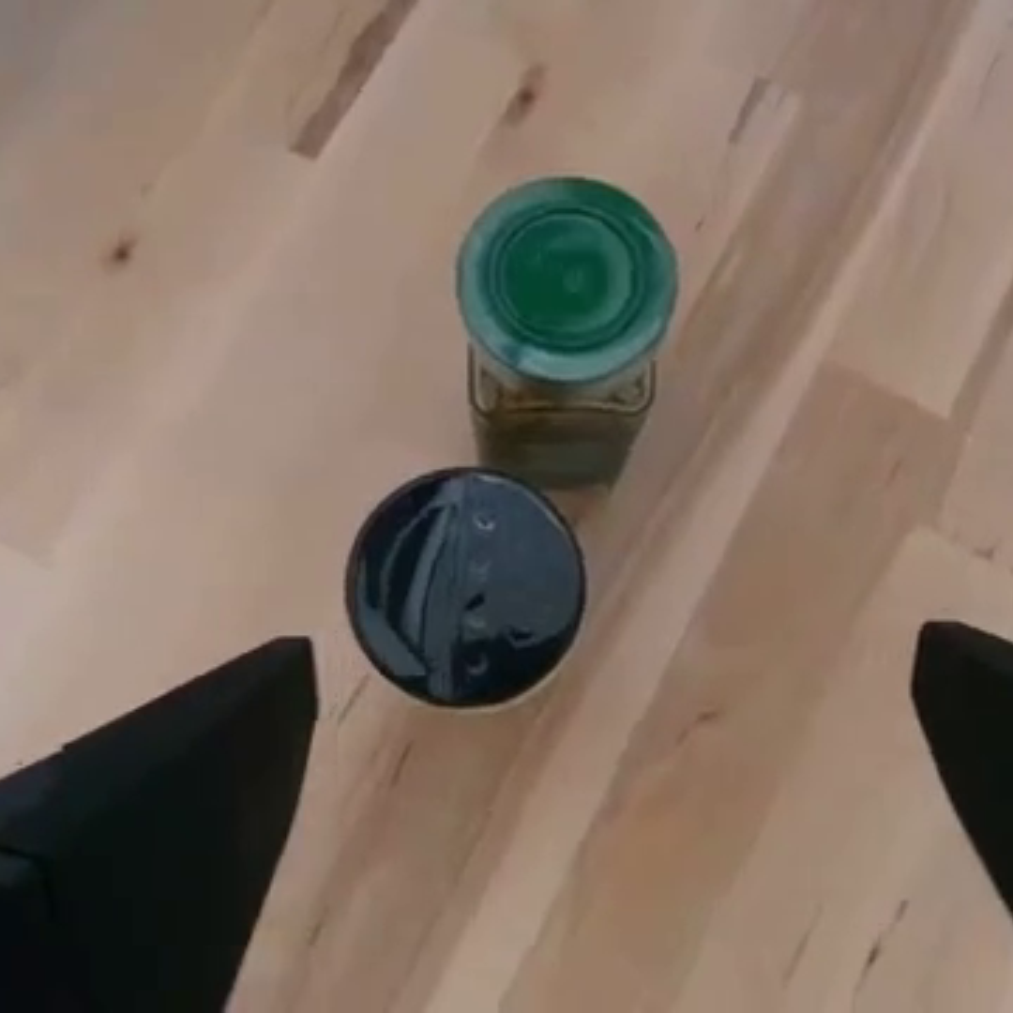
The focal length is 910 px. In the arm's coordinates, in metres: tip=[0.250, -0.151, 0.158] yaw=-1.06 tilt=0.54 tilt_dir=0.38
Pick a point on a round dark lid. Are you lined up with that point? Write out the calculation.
Round dark lid: at (465, 558)
Where the gripper would land: (560, 680)
Gap right in the image ≈ -0.017 m
Gap up in the image ≈ 0.022 m
Image right, in the arm's axes = (cos(yaw), sin(yaw)) = (cos(-1.06), sin(-1.06)) = (0.489, -0.872)
Image up, in the arm's axes = (-sin(yaw), cos(yaw)) = (0.872, 0.489)
Move = gap right × image right + gap up × image up = -0.017 × (0.489, -0.872) + 0.022 × (0.872, 0.489) = (0.011, 0.026) m
Goal = tip + move = (0.250, -0.151) + (0.011, 0.026) = (0.261, -0.125) m
Distance to move = √(0.011² + 0.026²) = 0.028 m
Lined up (within 0.02 m)? 0.028 ≥ 0.02, so no
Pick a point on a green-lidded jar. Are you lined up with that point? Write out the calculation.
Green-lidded jar: at (564, 265)
Where the gripper would land: (560, 680)
Gap right in the image ≈ 0.003 m
Gap up in the image ≈ 0.082 m
Image right, in the arm's axes = (cos(yaw), sin(yaw)) = (cos(-1.06), sin(-1.06)) = (0.489, -0.872)
Image up, in the arm's axes = (-sin(yaw), cos(yaw)) = (0.872, 0.489)
Move = gap right × image right + gap up × image up = 0.003 × (0.489, -0.872) + 0.082 × (0.872, 0.489) = (0.073, 0.037) m
Goal = tip + move = (0.250, -0.151) + (0.073, 0.037) = (0.323, -0.114) m
Distance to move = √(0.073² + 0.037²) = 0.082 m
Lined up (within 0.02 m)? 0.082 ≥ 0.02, so no
